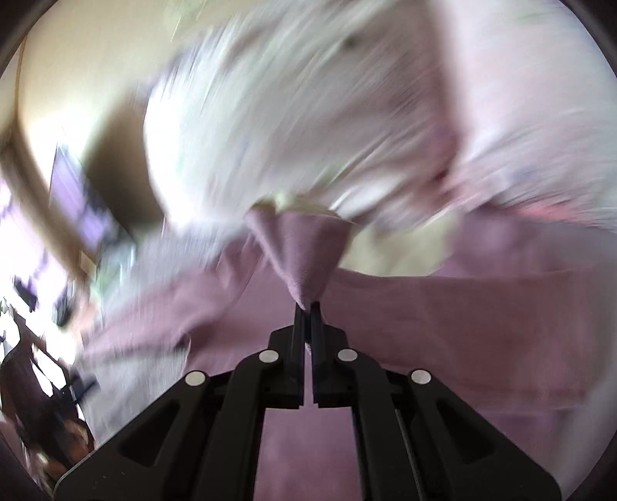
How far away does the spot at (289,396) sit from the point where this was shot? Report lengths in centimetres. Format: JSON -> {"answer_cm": 6.4}
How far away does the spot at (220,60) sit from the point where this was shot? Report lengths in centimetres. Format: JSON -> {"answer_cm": 20.0}
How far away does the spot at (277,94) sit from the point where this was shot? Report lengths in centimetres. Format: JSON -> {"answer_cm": 20.9}
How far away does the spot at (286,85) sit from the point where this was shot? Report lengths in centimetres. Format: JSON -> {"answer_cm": 20.0}
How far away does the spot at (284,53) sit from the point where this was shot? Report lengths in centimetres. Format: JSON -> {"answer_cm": 18.0}
